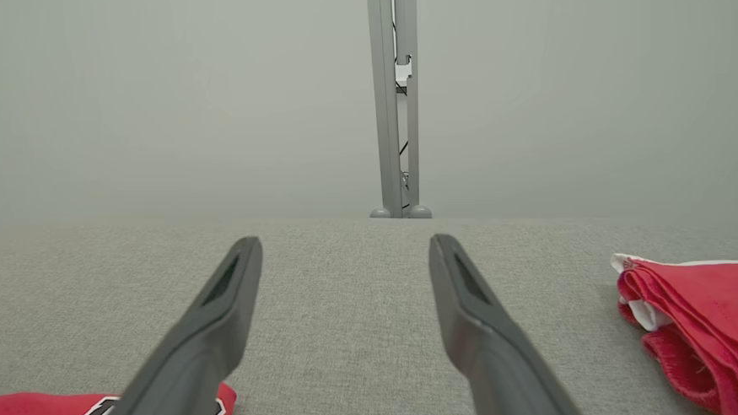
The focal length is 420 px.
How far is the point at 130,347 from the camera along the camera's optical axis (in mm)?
296

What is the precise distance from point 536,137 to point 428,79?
19.9cm

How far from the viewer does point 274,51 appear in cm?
65.5

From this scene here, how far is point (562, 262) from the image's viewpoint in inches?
14.24

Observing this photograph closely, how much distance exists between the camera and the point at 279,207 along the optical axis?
0.792 m

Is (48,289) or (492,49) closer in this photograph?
(48,289)

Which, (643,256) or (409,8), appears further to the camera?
(409,8)

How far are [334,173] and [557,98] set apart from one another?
1.256ft

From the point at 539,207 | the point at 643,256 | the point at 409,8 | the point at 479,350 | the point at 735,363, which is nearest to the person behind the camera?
the point at 479,350

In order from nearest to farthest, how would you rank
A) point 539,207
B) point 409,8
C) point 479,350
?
point 479,350 → point 409,8 → point 539,207

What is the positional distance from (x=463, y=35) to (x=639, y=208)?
0.406m

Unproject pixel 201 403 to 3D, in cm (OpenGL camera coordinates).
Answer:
(-2.8, -3.2, -6.8)

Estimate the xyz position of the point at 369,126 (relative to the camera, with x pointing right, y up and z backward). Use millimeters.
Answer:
(1, 140, -704)

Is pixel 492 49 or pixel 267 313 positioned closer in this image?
pixel 267 313

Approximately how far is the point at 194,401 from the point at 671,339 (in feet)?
0.899

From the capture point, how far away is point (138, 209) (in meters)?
0.831

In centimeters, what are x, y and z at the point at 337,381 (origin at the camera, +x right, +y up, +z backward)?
(-2.0, -10.6, -25.9)

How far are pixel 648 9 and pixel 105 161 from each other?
0.952m

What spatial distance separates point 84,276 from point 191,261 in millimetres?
107

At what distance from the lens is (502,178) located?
2.380 ft

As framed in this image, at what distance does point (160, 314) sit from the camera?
328mm

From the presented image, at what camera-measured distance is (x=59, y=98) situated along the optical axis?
0.727 m

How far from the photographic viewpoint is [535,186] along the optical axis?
28.47 inches
